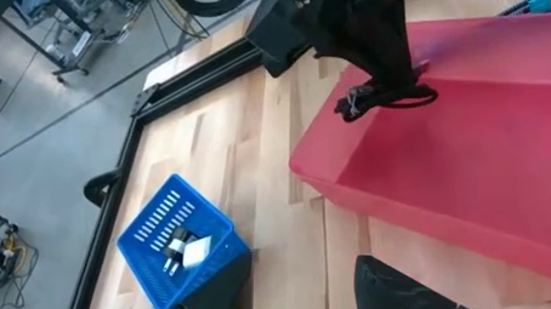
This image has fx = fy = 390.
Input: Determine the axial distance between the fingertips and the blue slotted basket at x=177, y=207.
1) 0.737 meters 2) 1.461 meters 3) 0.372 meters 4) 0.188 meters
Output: 3) 0.372 meters
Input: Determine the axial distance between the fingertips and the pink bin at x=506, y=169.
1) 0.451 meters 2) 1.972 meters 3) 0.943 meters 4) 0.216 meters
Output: 4) 0.216 meters
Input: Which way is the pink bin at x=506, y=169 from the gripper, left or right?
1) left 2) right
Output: 2) right
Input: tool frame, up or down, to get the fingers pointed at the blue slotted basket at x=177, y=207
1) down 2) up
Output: 1) down
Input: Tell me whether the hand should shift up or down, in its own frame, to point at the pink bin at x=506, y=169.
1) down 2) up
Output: 1) down
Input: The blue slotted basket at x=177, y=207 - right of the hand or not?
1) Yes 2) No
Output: 2) No
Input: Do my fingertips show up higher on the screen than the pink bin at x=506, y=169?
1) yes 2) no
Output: 2) no
